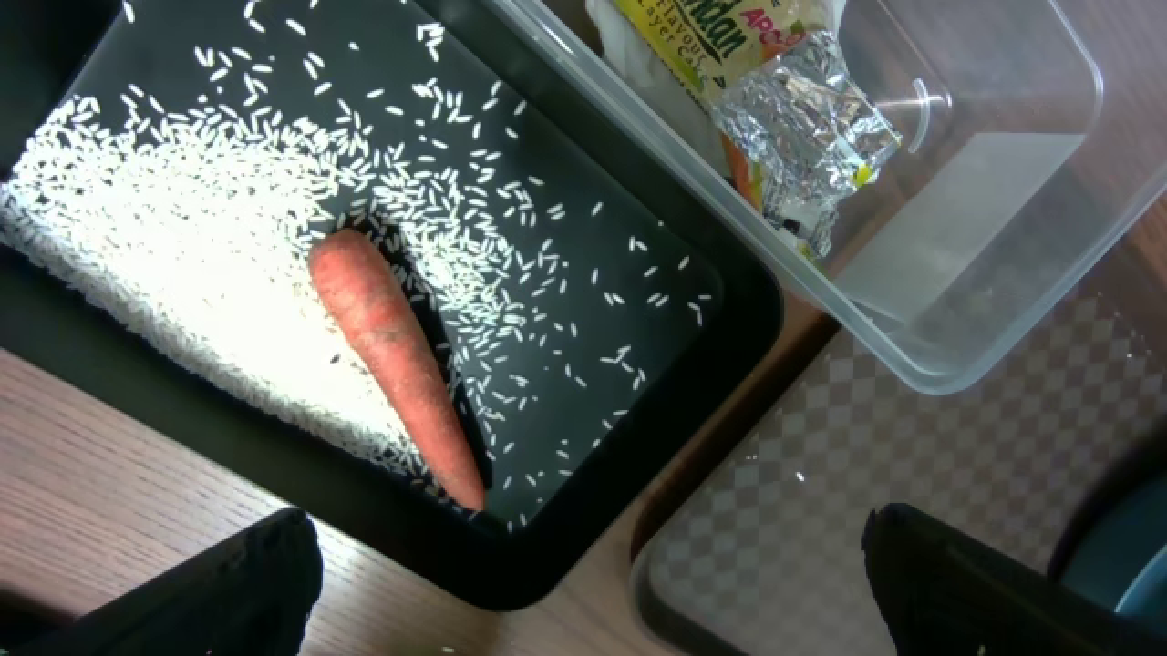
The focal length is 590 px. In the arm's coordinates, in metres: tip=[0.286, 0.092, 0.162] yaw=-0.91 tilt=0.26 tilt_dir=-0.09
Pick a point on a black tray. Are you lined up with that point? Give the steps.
Black tray: pixel (500, 567)
Going straight down, the gripper lands at: (516, 303)
Error right in the image ≈ -0.011 m
Error up in the image ≈ -0.128 m
Image right, in the arm's axes = (cos(yaw), sin(yaw)) = (cos(-0.91), sin(-0.91)) = (0.614, -0.790)
Image up, in the arm's axes = (-sin(yaw), cos(yaw)) = (0.790, 0.614)
Move = error right × image right + error up × image up = -0.011 × (0.614, -0.790) + (-0.128) × (0.790, 0.614) = (-0.108, -0.070) m
Target = tip + move = (0.286, 0.092) + (-0.108, -0.070) = (0.178, 0.022) m
Length of the move = √((-0.108)² + (-0.070)²) = 0.129 m
Lined up (within 0.02 m)? 0.129 ≥ 0.02, so no
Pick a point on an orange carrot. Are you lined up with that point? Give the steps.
Orange carrot: pixel (354, 281)
Going straight down, the gripper lands at: (516, 303)
Error right in the image ≈ -0.061 m
Error up in the image ≈ 0.016 m
Image right, in the arm's axes = (cos(yaw), sin(yaw)) = (cos(-0.91), sin(-0.91)) = (0.614, -0.790)
Image up, in the arm's axes = (-sin(yaw), cos(yaw)) = (0.790, 0.614)
Move = error right × image right + error up × image up = -0.061 × (0.614, -0.790) + 0.016 × (0.790, 0.614) = (-0.025, 0.058) m
Target = tip + move = (0.286, 0.092) + (-0.025, 0.058) = (0.261, 0.150) m
Length of the move = √((-0.025)² + 0.058²) = 0.063 m
Lined up (within 0.02 m)? 0.063 ≥ 0.02, so no
